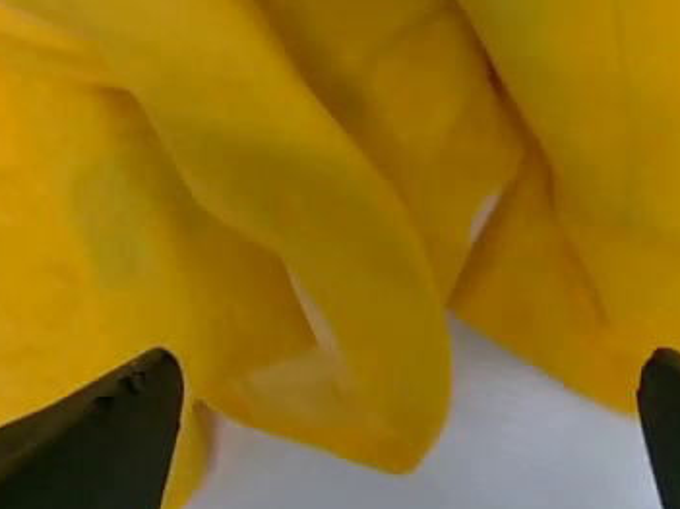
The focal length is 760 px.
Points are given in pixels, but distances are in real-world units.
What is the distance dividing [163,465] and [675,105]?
16.6 cm

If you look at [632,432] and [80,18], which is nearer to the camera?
[80,18]

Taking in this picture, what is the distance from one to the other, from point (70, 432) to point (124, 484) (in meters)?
0.020

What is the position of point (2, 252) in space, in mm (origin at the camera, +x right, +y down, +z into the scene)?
(-118, -1, 281)

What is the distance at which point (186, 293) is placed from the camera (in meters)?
0.247

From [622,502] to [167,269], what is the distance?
6.66 inches

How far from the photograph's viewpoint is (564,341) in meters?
0.243

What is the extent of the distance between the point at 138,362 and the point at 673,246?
163mm

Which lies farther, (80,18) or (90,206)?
(90,206)

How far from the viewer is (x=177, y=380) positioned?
14.8 centimetres

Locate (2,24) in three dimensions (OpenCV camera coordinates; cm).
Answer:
(-10.6, -7.3, 25.2)

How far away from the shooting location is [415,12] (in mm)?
205

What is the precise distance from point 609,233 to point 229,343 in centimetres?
12.5

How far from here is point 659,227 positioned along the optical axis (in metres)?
0.222

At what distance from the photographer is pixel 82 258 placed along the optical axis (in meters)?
0.273

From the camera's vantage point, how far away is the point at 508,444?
0.256m

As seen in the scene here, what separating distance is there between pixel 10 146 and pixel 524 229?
6.95 inches

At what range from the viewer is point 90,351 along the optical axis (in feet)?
0.917

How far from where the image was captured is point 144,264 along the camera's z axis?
0.252 meters

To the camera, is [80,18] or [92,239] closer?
[80,18]

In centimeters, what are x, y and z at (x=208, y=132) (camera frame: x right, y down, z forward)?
(-3.0, -2.8, 17.9)
